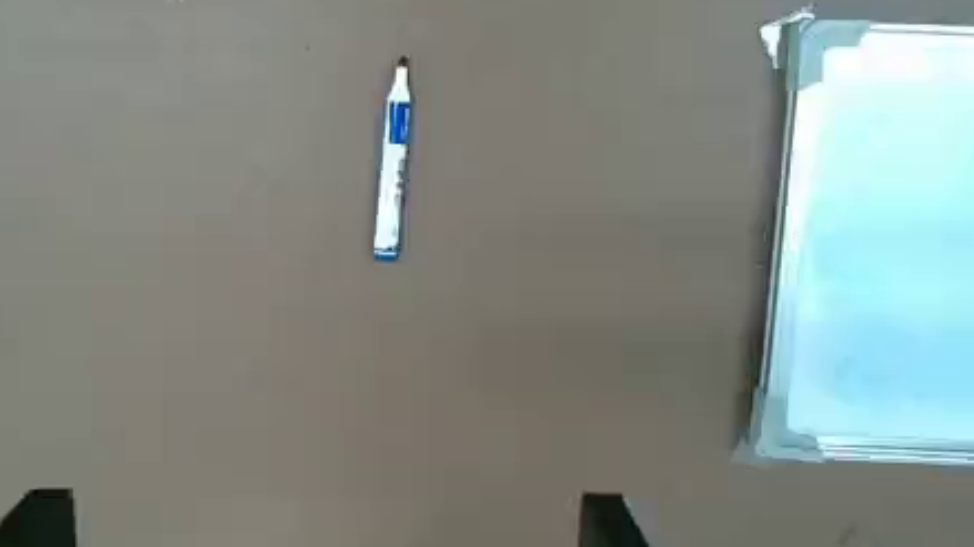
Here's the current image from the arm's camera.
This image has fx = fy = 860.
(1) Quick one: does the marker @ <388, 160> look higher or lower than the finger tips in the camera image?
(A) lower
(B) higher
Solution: (B)
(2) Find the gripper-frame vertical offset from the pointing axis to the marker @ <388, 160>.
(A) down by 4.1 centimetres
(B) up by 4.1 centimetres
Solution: (B)
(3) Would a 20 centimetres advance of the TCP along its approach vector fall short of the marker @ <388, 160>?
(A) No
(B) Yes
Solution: (B)
